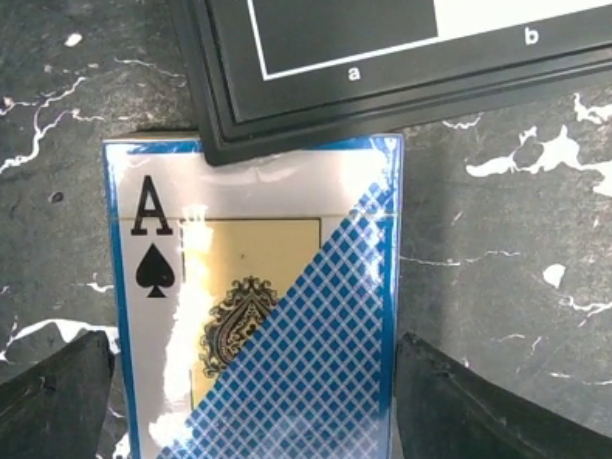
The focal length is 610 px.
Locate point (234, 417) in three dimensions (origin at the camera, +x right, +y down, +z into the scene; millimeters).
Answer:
(-17, 46, 145)

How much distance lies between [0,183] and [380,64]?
0.100m

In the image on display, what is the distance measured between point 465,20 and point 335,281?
6.0cm

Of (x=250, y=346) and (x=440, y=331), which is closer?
(x=250, y=346)

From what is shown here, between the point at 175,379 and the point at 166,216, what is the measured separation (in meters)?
0.040

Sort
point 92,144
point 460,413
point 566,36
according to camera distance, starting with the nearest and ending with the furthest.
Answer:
point 460,413, point 566,36, point 92,144

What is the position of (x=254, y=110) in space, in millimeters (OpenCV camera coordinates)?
(-11, -25, 129)

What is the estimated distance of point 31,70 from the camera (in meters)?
0.147

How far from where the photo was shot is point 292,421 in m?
0.145

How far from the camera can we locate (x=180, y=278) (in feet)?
0.449

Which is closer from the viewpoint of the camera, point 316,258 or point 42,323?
point 316,258

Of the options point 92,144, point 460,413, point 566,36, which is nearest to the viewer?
point 460,413

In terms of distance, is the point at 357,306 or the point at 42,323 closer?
the point at 357,306

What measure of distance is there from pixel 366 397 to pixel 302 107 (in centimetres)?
6.9

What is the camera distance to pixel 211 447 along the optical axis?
14.7cm

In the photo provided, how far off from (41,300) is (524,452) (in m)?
0.129

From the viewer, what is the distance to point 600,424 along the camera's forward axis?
16.9cm

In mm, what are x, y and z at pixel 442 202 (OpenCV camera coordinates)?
(34, -7, 155)

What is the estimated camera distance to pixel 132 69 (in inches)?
5.78

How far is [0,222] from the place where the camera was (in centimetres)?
15.5

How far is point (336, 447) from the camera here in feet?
0.482

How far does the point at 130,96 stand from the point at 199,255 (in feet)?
0.146

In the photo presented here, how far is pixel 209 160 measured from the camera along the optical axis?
0.428 ft
